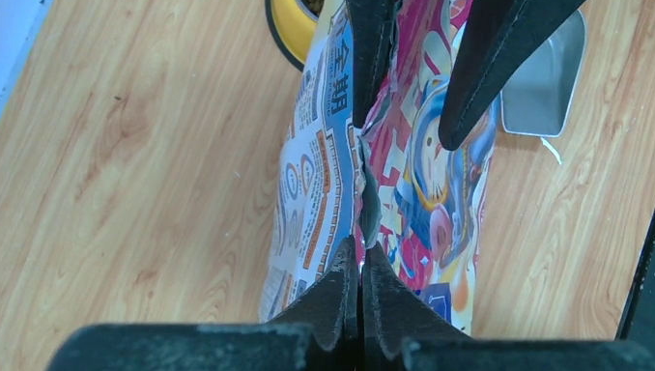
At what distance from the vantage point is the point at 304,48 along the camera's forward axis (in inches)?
17.65

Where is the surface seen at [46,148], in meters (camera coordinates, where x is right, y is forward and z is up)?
(-0.316, 0.501, 0.042)

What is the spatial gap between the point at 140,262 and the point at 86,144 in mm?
150

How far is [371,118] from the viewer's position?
136 millimetres

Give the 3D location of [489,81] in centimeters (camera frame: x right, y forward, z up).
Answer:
(4.7, 11.8, 3.0)

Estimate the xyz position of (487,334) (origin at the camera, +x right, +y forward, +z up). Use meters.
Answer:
(0.155, 0.388, -0.145)

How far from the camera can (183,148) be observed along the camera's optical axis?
472mm

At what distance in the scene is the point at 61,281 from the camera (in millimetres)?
473

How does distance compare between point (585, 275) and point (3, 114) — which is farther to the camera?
point (3, 114)

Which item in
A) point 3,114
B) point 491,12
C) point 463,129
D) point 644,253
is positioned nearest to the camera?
point 491,12

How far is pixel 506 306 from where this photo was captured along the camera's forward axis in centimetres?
38.8

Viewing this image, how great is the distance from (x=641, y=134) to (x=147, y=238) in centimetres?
52.3

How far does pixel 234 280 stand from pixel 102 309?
148 millimetres

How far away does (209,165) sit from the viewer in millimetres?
464

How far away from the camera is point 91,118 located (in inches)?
19.57

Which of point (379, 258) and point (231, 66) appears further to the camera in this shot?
point (231, 66)

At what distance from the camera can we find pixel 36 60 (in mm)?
521

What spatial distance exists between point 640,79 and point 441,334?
0.463m

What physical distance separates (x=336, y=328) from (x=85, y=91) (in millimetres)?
528

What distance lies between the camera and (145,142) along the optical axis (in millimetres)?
481

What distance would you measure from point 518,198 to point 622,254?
0.112 m

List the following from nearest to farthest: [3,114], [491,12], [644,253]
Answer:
[491,12], [644,253], [3,114]

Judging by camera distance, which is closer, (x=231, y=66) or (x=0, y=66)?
(x=231, y=66)
